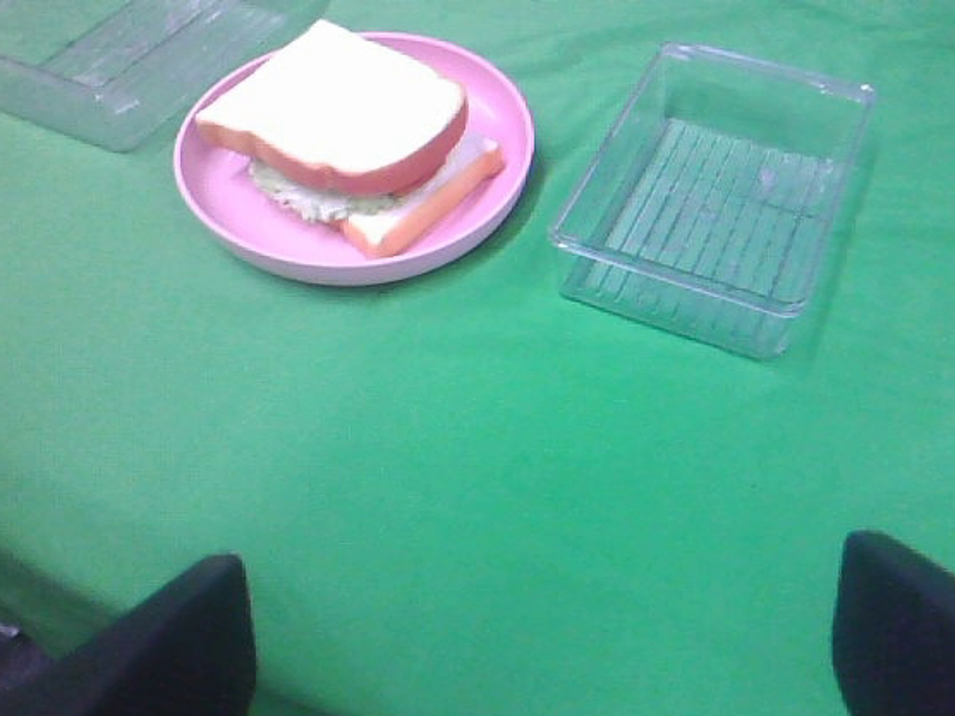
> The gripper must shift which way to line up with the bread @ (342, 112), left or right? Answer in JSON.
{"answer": "left"}
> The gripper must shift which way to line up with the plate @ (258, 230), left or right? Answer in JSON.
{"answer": "left"}
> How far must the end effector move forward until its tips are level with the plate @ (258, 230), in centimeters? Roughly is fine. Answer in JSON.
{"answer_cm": 38}
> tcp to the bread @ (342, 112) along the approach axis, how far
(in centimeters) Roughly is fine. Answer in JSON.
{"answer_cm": 40}
